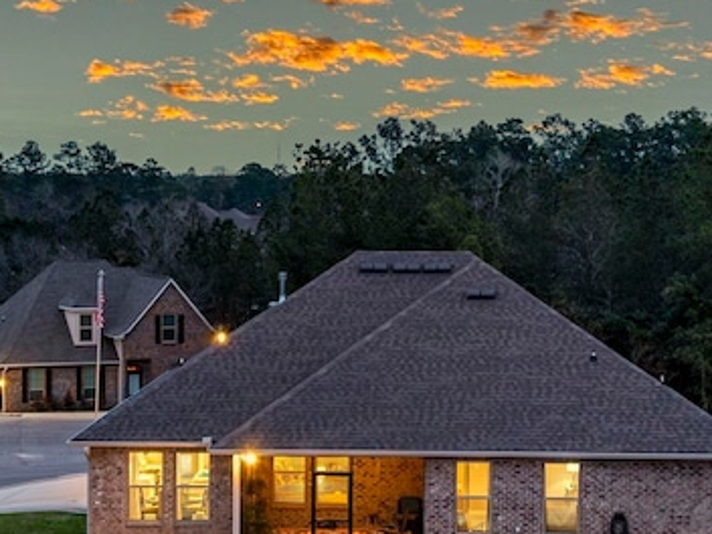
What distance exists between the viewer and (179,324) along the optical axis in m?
60.1

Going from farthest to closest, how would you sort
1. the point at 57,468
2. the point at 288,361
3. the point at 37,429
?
the point at 37,429 > the point at 57,468 > the point at 288,361

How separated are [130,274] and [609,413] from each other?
135 ft

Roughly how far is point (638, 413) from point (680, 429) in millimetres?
963

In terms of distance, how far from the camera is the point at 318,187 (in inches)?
2498

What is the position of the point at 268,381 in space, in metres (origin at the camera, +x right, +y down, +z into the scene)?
(-2.03, 2.65, 27.39)

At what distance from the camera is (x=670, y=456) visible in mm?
23478

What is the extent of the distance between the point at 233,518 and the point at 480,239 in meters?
37.2

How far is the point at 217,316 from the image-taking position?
232 ft

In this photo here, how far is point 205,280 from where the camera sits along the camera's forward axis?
231ft

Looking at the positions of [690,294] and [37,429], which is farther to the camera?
[690,294]

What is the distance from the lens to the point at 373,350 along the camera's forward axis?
27.2m

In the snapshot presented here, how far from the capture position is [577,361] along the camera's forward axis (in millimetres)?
26343

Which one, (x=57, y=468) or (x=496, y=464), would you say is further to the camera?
(x=57, y=468)

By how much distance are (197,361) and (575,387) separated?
351 inches

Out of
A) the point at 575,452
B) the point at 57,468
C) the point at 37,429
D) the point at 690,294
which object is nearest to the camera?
the point at 575,452

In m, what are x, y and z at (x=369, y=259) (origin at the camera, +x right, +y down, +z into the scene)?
(0.36, -0.19, 32.07)

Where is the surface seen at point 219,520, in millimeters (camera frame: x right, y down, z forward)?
(-2931, 5461, 25504)

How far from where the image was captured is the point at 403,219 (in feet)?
205

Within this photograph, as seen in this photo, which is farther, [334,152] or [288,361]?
[334,152]

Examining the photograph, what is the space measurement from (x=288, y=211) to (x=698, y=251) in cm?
2345

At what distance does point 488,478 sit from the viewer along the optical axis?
24.1 metres

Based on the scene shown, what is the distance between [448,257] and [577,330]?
5.25 m
